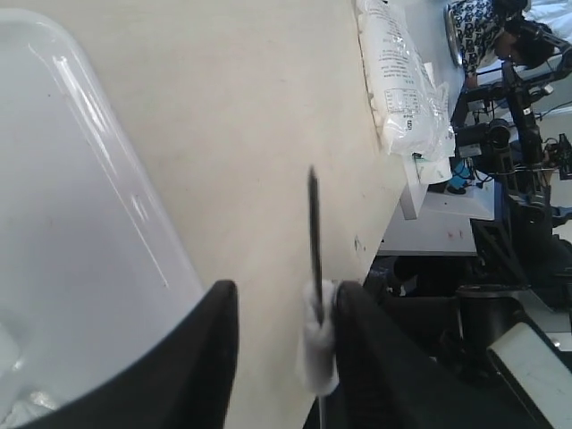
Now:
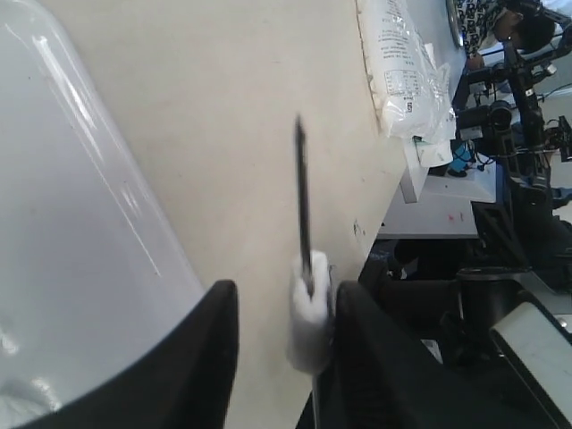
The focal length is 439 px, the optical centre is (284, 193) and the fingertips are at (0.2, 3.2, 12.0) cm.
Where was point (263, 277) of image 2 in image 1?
[267, 291]
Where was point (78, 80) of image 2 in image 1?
[95, 99]
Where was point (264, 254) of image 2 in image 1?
[268, 267]
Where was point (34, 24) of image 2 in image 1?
[55, 45]
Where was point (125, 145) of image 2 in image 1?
[138, 161]
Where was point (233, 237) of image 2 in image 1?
[238, 250]
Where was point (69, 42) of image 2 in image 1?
[87, 62]
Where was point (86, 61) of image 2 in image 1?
[101, 80]
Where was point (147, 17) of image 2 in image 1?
[158, 39]
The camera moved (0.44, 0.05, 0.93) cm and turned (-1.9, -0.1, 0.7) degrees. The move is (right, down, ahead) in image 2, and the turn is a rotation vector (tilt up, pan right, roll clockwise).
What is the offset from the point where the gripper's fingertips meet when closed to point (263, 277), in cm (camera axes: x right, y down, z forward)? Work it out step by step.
In image 1: (267, 291)
Lens distortion: small
Without the rotation = (267, 291) rotated by (1.9, 0.1, -0.7) degrees = (269, 276)
Disparity in x = 269 - 263 = 6 px, too small to triangulate
Depth ~ 37.9 cm
Right of the camera = (x - centre x) * depth / focal length = (263 - 284) * 37.9 / 439 = -1.8 cm
Down from the camera = (y - centre y) * depth / focal length = (277 - 193) * 37.9 / 439 = 7.3 cm
From the fingertips = (right, down, depth) - fingertips = (-1.8, 7.3, 37.9) - (0.2, 3.2, 12.0) = (-2.0, 4.1, 25.9) cm
Is that point where the fingertips would close? no
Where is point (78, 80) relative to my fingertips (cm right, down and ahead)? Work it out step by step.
In image 1: (95, 99)
Lens distortion: small
Without the rotation = (95, 99) rotated by (1.9, 0.1, -0.7) degrees = (93, 86)
Disparity in x = 93 - 78 = 15 px
Pixels from centre = 93 - 284 = -191 px
Depth = (focal length * move right - pixels from centre * move ahead) / disparity = (439 * 0.44 - (-191) * 0.93) / 15 = (193.16 - (-177.63)) / 15 = 370.79 / 15 = 24.7 cm
Right of the camera = (x - centre x) * depth / focal length = (78 - 284) * 24.7 / 439 = -11.6 cm
Down from the camera = (y - centre y) * depth / focal length = (80 - 193) * 24.7 / 439 = -6.4 cm
From the fingertips = (right, down, depth) - fingertips = (-11.6, -6.4, 24.7) - (0.2, 3.2, 12.0) = (-11.8, -9.6, 12.7) cm
Is that point where the fingertips would close? no
